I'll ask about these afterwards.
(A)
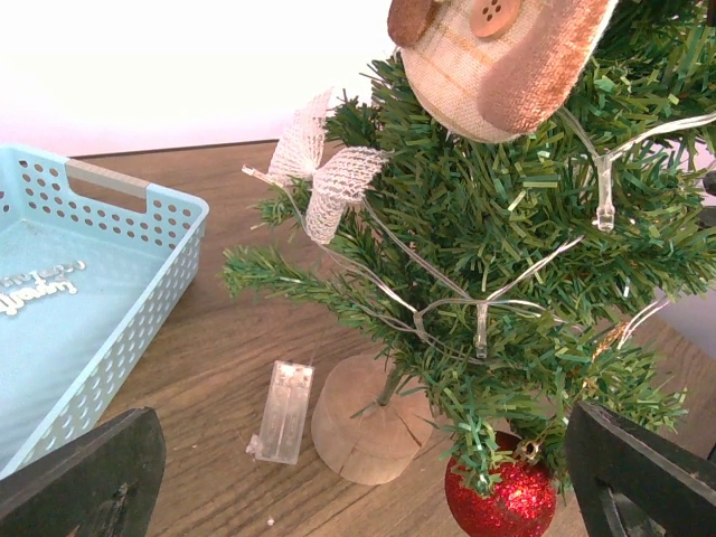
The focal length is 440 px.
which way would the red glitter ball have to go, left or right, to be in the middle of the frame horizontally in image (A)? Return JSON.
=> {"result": "left"}
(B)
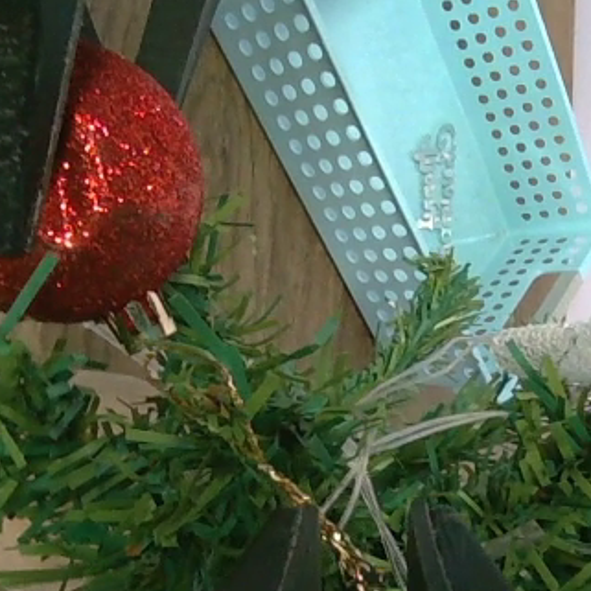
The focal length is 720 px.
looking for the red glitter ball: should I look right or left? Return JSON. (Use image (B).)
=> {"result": "left"}
